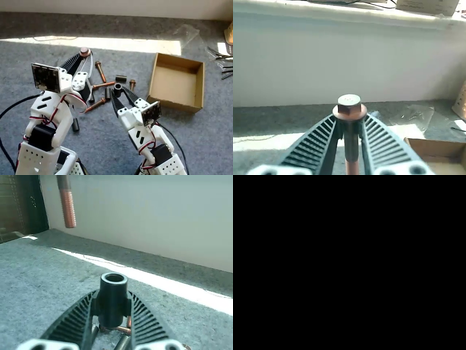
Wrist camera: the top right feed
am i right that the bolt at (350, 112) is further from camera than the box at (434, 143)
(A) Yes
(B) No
B
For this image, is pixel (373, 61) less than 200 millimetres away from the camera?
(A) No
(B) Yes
A
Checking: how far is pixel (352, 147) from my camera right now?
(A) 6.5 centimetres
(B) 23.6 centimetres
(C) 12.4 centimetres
C
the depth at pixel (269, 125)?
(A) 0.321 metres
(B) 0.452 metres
B
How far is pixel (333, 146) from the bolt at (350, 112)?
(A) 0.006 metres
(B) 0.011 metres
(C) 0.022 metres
C
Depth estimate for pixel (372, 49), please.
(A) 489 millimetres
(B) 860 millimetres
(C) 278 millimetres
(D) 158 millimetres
A
